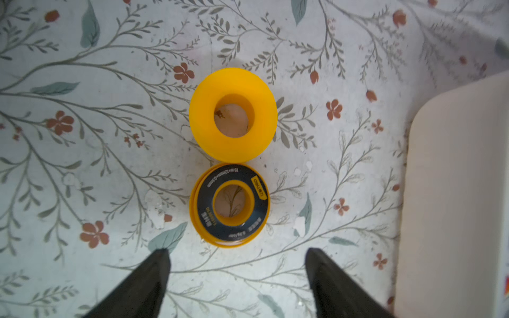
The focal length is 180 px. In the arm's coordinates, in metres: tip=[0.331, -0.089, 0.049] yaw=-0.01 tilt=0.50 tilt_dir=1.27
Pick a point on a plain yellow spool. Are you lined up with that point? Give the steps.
Plain yellow spool: pixel (261, 115)
Spot straight below the gripper: (236, 237)
Gap right in the picture ≈ 0.017 m
Gap up in the picture ≈ 0.077 m
Picture right, in the arm's axes = (cos(yaw), sin(yaw)) = (cos(-0.01), sin(-0.01)) = (1.000, -0.010)
Picture up, in the arm's axes = (-sin(yaw), cos(yaw)) = (0.010, 1.000)
Move = gap right × picture right + gap up × picture up = 0.017 × (1.000, -0.010) + 0.077 × (0.010, 1.000) = (0.018, 0.077) m
Goal = tip + move = (0.331, -0.089) + (0.018, 0.077) = (0.349, -0.012) m
Distance to move = √(0.018² + 0.077²) = 0.079 m
Lined up (within 0.02 m)? 0.079 ≥ 0.02, so no
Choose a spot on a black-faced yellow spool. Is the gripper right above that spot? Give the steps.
Black-faced yellow spool: pixel (258, 204)
Spot straight below the gripper: (236, 237)
Gap right in the picture ≈ 0.016 m
Gap up in the picture ≈ 0.020 m
Picture right, in the arm's axes = (cos(yaw), sin(yaw)) = (cos(-0.01), sin(-0.01)) = (1.000, -0.010)
Picture up, in the arm's axes = (-sin(yaw), cos(yaw)) = (0.010, 1.000)
Move = gap right × picture right + gap up × picture up = 0.016 × (1.000, -0.010) + 0.020 × (0.010, 1.000) = (0.016, 0.020) m
Goal = tip + move = (0.331, -0.089) + (0.016, 0.020) = (0.347, -0.069) m
Distance to move = √(0.016² + 0.020²) = 0.026 m
Lined up (within 0.02 m)? 0.026 ≥ 0.02, so no
